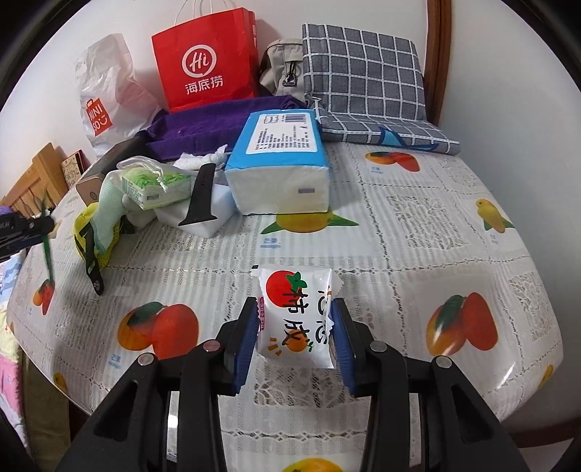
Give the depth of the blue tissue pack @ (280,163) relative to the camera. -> Somewhere near 18 cm.
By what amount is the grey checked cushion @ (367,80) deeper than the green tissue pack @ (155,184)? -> It's 19 cm deeper.
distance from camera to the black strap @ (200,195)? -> The depth is 19 cm.
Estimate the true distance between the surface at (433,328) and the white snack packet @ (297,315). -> Estimated: 11 cm.
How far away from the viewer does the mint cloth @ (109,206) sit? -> Roughly 17 cm from the viewpoint.
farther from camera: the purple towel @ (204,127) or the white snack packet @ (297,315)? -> The purple towel is further.
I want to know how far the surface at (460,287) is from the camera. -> Around 15 cm.
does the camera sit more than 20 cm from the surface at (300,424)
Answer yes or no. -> no
